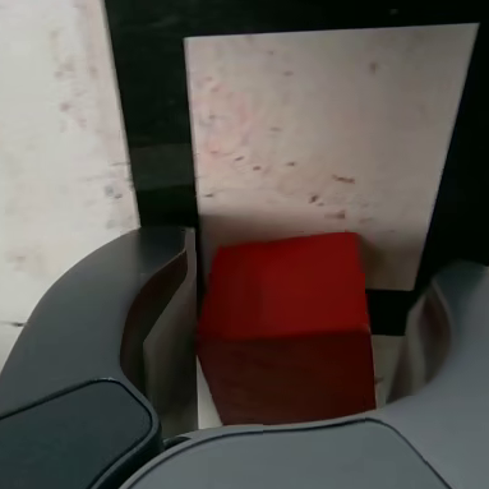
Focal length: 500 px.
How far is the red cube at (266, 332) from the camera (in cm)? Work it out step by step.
Real size ≈ 3.7 cm
Opposite edges: (198, 339), (368, 322)
Apparent size = √((368 - 198)² + (339 - 322)²) = 171 px
Distance from the camera = focal length × real size / apparent size = 500 × 3.7 / 171 = 10.8 cm
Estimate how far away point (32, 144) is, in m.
0.13
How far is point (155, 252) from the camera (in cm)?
10.8
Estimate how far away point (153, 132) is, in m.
0.12
